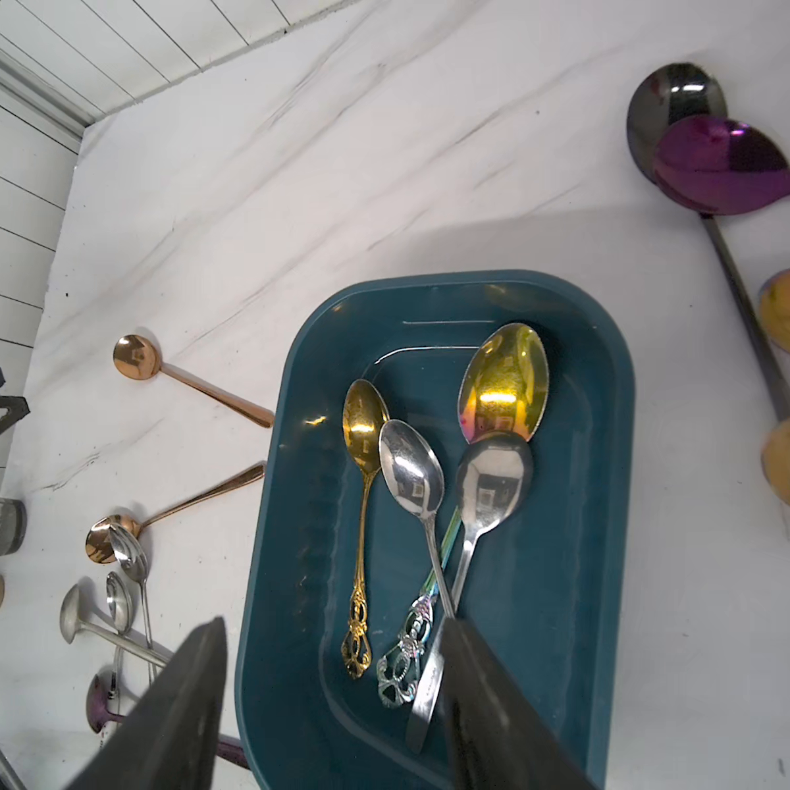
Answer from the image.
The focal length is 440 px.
Counting everything to the gripper's left as seen by the camera, is the rainbow-gold spoon at 503,382 one of the things counted?

no

Turned upside down, would this picture show the ornate silver spoon at 411,472 on the gripper's left?

yes

